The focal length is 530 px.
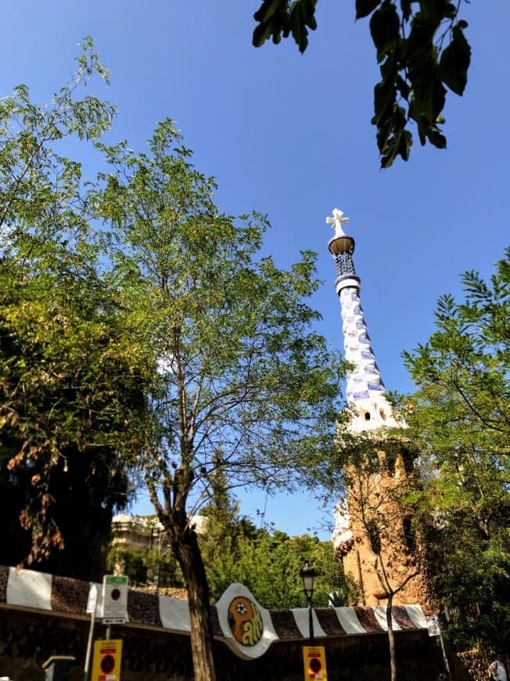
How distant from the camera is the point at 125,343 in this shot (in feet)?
27.5

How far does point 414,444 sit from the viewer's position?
45.1 ft

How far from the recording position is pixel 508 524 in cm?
1600

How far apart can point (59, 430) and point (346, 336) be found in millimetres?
18720

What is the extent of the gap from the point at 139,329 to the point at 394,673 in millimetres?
10336

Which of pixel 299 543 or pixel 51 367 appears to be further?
pixel 299 543

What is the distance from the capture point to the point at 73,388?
8.16 meters

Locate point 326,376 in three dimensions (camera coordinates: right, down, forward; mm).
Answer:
(1411, 717, 10398)

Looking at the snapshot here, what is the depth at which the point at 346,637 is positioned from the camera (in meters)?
13.2

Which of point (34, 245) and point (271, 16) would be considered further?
point (34, 245)

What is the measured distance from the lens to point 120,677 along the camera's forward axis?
934cm

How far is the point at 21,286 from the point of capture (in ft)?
29.2

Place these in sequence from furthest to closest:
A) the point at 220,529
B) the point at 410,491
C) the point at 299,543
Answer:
the point at 299,543 > the point at 220,529 > the point at 410,491

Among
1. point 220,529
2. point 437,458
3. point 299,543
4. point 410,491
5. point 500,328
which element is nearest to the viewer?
point 500,328

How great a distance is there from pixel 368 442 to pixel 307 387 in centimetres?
305

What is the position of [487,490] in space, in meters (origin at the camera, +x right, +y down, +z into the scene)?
(6.44, 4.14, 14.59)

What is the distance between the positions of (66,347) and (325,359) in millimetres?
5040

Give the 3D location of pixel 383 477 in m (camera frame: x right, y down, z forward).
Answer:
(3.86, 4.09, 15.80)

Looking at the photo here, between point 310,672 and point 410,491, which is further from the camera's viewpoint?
point 410,491

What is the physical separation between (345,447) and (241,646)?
14.8 feet

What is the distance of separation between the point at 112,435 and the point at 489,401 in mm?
6575

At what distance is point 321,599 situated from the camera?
64.0 feet

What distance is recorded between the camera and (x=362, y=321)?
82.5ft
